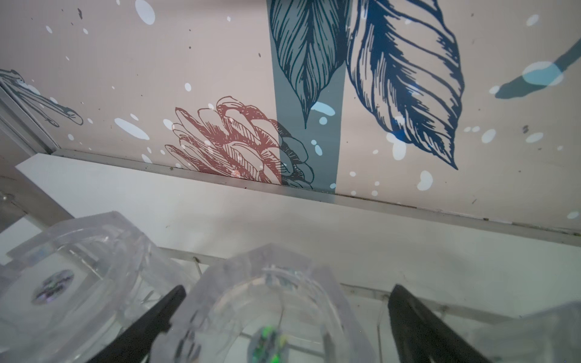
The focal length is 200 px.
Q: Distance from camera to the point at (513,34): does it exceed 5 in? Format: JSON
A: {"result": true}
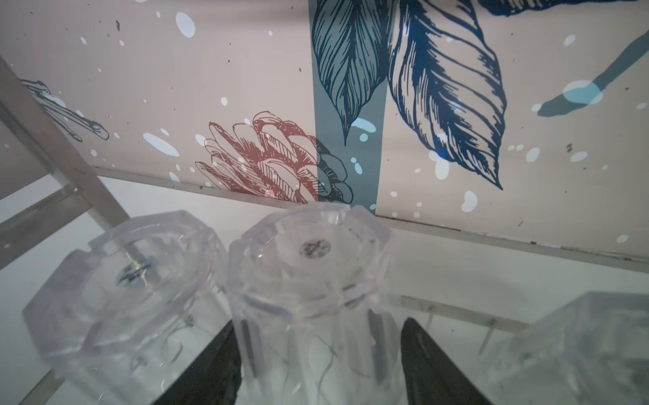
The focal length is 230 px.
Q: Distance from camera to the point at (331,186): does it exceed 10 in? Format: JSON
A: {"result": true}
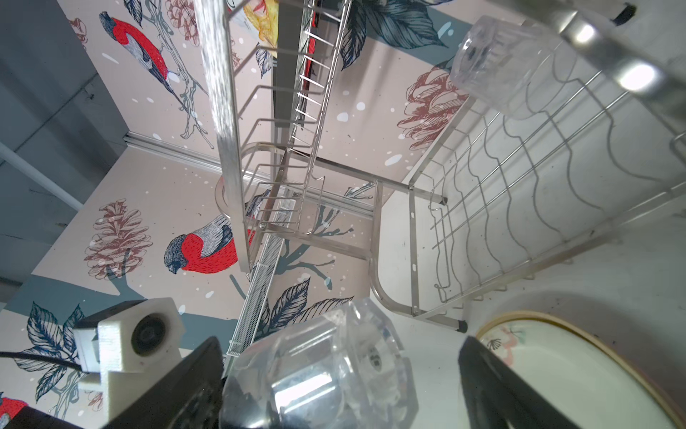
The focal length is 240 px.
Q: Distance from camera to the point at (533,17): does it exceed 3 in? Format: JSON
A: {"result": true}
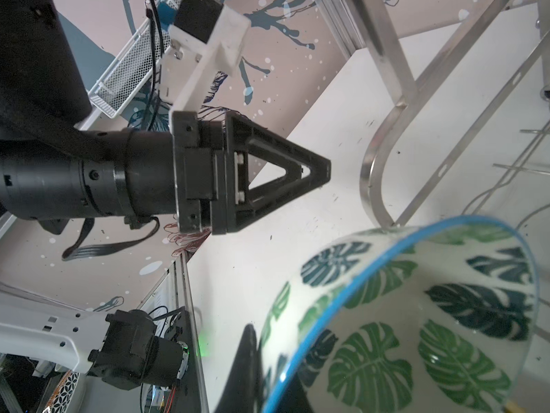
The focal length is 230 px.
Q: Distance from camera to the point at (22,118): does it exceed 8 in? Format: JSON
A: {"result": false}
